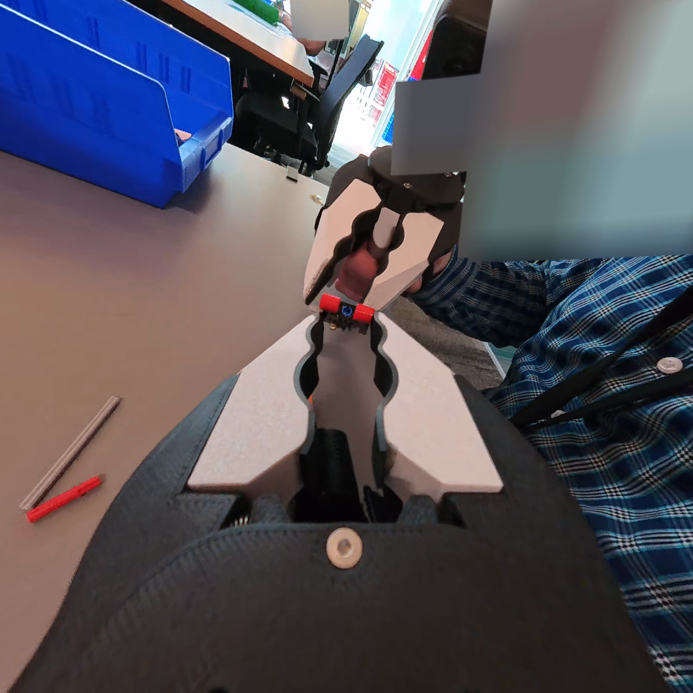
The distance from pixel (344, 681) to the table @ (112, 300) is 9.4 in.
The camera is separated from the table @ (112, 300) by 7.8 in.
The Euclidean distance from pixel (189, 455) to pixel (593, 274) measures 14.0 in.
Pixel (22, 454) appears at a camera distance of 5.2 in.
